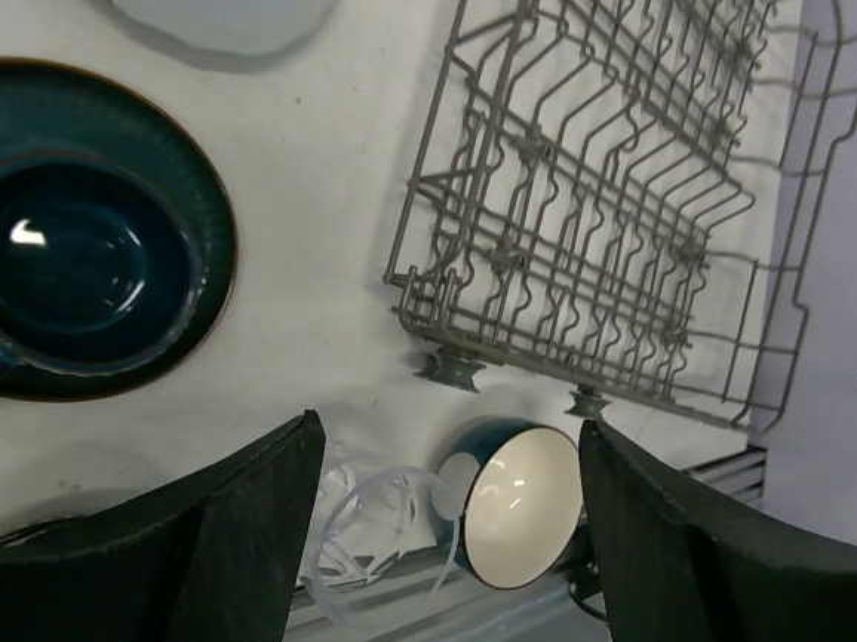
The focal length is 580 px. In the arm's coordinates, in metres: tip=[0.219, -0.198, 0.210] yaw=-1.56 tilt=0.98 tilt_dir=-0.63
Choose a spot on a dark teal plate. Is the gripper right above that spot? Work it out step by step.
Dark teal plate: pixel (61, 110)
Spot straight below the gripper: (202, 348)
Error right in the image ~ -0.054 m
Error up in the image ~ 0.105 m
Image right, in the arm's axes = (cos(yaw), sin(yaw)) = (cos(-1.56), sin(-1.56)) = (0.011, -1.000)
Image up, in the arm's axes = (-sin(yaw), cos(yaw)) = (1.000, 0.011)
Move = error right * image right + error up * image up = -0.054 * (0.011, -1.000) + 0.105 * (1.000, 0.011) = (0.104, 0.055) m
Goal = tip + move = (0.219, -0.198) + (0.104, 0.055) = (0.323, -0.143) m
Distance to move = sqrt(0.104**2 + 0.055**2) = 0.118 m
Lined up (within 0.02 m)? 0.118 >= 0.02, so no
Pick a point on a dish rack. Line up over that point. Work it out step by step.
Dish rack: pixel (584, 243)
Spot straight below the gripper: (202, 348)
Error right in the image ~ 0.294 m
Error up in the image ~ 0.063 m
Image right, in the arm's axes = (cos(yaw), sin(yaw)) = (cos(-1.56), sin(-1.56)) = (0.011, -1.000)
Image up, in the arm's axes = (-sin(yaw), cos(yaw)) = (1.000, 0.011)
Move = error right * image right + error up * image up = 0.294 * (0.011, -1.000) + 0.063 * (1.000, 0.011) = (0.066, -0.293) m
Goal = tip + move = (0.219, -0.198) + (0.066, -0.293) = (0.285, -0.491) m
Distance to move = sqrt(0.066**2 + (-0.293)**2) = 0.300 m
Already lined up (within 0.02 m)? 0.300 >= 0.02, so no
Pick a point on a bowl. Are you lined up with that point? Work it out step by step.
Bowl: pixel (509, 473)
Spot straight below the gripper: (202, 348)
Error right in the image ~ 0.206 m
Error up in the image ~ -0.109 m
Image right, in the arm's axes = (cos(yaw), sin(yaw)) = (cos(-1.56), sin(-1.56)) = (0.011, -1.000)
Image up, in the arm's axes = (-sin(yaw), cos(yaw)) = (1.000, 0.011)
Move = error right * image right + error up * image up = 0.206 * (0.011, -1.000) + (-0.109) * (1.000, 0.011) = (-0.107, -0.207) m
Goal = tip + move = (0.219, -0.198) + (-0.107, -0.207) = (0.112, -0.405) m
Distance to move = sqrt((-0.107)**2 + (-0.207)**2) = 0.233 m
Lined up (within 0.02 m)? 0.233 >= 0.02, so no
